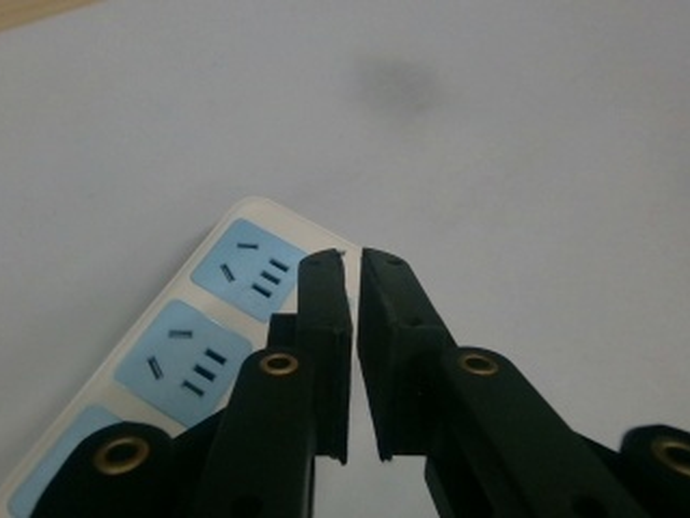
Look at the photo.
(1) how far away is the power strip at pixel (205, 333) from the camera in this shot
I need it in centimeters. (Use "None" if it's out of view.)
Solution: 16
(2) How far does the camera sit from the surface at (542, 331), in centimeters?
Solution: 22
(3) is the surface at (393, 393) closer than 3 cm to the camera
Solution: no
